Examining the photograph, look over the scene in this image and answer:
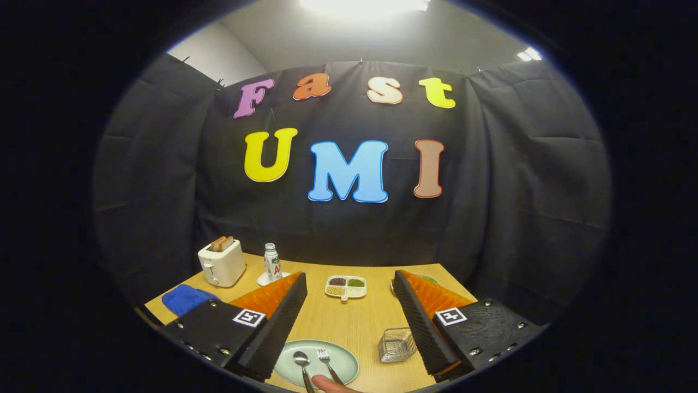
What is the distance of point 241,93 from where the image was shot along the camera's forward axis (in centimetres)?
72.0

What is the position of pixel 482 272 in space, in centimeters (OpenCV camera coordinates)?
(65.9, 40.0, 67.1)

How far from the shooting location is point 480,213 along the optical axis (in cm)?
70.4

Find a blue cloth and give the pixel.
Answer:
[185, 298]

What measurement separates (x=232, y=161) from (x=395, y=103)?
0.900m

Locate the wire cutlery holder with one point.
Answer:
(396, 344)

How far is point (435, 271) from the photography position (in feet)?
2.373

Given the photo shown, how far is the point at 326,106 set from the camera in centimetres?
72.2

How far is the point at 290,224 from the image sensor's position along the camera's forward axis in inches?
32.06

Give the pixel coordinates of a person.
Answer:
(330,384)

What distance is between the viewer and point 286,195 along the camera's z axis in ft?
2.604

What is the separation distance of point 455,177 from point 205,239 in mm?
1543

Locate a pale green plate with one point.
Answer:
(343, 357)

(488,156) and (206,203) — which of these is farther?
(206,203)

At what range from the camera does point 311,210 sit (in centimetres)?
79.7

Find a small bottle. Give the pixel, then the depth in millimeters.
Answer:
(271,262), 591 millimeters

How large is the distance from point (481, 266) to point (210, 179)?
1606 mm

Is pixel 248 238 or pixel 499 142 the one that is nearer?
pixel 499 142

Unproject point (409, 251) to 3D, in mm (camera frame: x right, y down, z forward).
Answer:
(271, 263, 805)

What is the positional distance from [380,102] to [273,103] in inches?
21.69

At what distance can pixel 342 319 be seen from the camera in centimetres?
43.5

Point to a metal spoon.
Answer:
(301, 361)

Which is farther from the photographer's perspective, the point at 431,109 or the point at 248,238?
the point at 248,238
